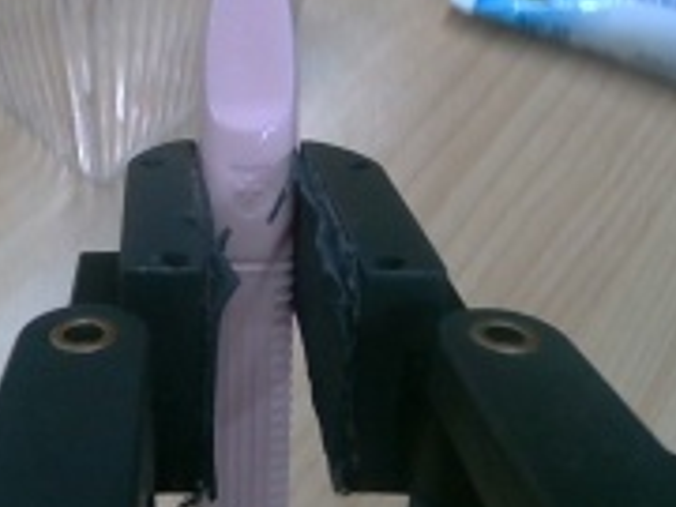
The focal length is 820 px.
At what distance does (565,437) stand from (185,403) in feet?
0.113

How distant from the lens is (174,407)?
0.260 feet

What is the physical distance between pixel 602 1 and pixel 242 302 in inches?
9.16

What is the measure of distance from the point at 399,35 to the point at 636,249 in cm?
10.5

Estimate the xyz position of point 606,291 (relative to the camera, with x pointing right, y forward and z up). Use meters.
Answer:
(0.081, 0.271, -0.011)

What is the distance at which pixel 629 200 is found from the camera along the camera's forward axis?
285mm

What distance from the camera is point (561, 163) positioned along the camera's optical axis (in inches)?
11.25

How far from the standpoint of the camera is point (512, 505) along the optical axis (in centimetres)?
6.4

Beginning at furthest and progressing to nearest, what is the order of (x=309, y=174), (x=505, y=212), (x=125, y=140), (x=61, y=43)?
(x=505, y=212) → (x=125, y=140) → (x=61, y=43) → (x=309, y=174)

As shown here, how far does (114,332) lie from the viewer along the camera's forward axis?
2.84 inches

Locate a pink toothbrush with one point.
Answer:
(245, 58)

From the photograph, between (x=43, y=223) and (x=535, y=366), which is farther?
(x=43, y=223)

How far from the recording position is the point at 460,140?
28.0cm

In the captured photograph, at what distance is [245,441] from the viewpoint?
102 mm

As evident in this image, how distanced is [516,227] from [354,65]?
0.248 ft

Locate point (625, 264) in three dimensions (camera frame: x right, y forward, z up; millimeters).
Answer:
(88, 276, -3)

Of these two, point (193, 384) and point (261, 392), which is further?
point (261, 392)

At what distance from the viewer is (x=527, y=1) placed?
0.291 metres
